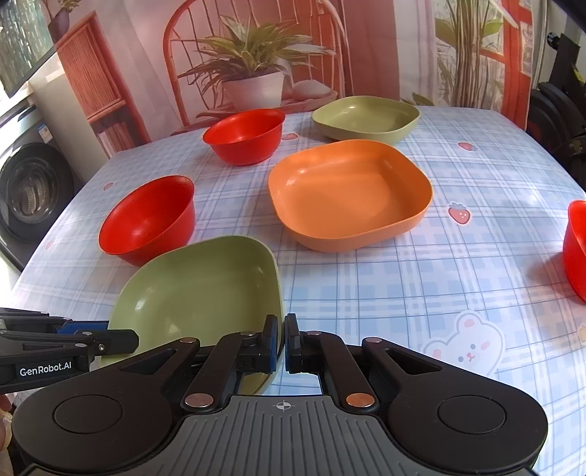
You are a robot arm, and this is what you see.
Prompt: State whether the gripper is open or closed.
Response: Nearly closed, on a green dish's rim.

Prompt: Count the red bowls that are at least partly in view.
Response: There are three red bowls in view.

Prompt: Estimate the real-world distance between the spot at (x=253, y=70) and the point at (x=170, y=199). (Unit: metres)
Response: 0.419 meters

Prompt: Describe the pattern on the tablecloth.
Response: It has a pale blue and white checked pattern with small strawberries and a white cartoon figure.

